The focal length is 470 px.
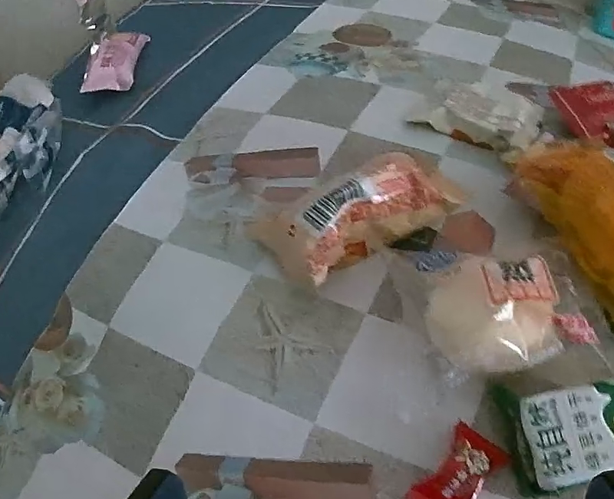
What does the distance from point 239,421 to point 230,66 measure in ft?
0.986

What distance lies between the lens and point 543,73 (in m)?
0.335

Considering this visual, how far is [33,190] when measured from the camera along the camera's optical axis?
1.114 ft

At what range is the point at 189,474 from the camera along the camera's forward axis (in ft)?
0.640

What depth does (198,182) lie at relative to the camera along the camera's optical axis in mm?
304

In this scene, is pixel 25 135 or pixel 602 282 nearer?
pixel 602 282

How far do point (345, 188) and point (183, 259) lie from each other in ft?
0.342

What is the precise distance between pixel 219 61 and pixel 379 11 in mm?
157

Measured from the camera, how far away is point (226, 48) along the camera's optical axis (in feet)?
1.345

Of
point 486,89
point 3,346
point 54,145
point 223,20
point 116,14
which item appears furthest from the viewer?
point 116,14

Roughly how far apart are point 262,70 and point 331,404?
0.282m

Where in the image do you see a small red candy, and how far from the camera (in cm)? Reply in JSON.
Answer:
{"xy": [460, 476], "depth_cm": 16.2}

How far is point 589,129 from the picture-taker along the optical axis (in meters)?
0.252

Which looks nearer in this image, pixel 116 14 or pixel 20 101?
pixel 20 101

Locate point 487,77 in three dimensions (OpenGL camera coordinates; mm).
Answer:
(133, 139, -333)

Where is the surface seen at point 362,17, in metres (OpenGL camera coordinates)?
(0.044, 0.224, -0.412)

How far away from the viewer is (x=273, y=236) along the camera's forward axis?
24.2 centimetres

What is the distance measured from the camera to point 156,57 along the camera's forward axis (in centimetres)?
42.7
